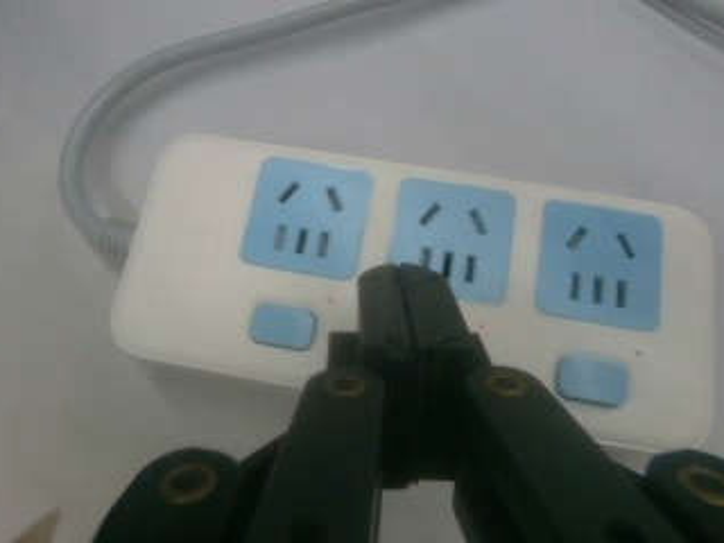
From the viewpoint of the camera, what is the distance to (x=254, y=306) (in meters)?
0.138

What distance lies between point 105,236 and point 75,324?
37 millimetres

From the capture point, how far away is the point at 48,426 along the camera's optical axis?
15.9 centimetres

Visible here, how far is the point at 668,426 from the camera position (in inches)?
5.05

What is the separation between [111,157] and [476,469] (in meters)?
0.173

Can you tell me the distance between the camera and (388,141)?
7.20 inches

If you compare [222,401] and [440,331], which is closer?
[440,331]

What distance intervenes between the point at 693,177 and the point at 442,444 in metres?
0.156

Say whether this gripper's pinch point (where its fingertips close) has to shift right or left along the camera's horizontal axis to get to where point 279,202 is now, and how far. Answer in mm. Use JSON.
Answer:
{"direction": "left", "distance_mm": 31}

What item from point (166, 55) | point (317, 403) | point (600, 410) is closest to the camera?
point (317, 403)

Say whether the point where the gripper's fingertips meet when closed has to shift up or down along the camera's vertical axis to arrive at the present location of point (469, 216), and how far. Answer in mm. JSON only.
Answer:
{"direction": "up", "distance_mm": 22}

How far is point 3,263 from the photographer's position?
0.173m

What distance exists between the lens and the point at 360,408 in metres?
0.067

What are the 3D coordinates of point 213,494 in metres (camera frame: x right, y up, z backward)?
(-0.017, -0.025, -0.055)

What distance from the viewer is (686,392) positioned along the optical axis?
130 mm

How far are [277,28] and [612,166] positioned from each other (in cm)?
13.5

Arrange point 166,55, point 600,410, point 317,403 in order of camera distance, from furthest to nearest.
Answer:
1. point 166,55
2. point 600,410
3. point 317,403

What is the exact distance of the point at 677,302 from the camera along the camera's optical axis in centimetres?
13.6

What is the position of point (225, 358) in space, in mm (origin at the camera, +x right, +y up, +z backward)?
(-38, -24, -135)

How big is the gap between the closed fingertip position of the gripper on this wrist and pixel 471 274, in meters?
0.035

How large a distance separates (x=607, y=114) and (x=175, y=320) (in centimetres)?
16.8

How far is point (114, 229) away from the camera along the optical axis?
6.06 inches

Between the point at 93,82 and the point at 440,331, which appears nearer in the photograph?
the point at 440,331

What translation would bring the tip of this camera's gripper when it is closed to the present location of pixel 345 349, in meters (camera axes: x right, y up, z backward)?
(-0.010, -0.007, 0.025)

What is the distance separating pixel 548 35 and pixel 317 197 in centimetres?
12.1

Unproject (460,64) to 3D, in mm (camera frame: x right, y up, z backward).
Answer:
(38, 80, -190)
